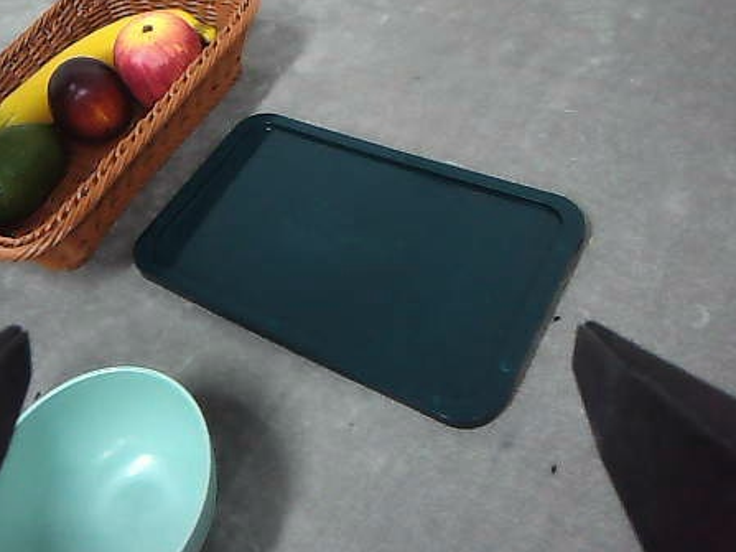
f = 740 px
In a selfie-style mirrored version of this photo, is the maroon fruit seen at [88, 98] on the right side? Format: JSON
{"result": "yes"}
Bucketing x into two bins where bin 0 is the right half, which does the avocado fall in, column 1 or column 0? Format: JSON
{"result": "column 1"}
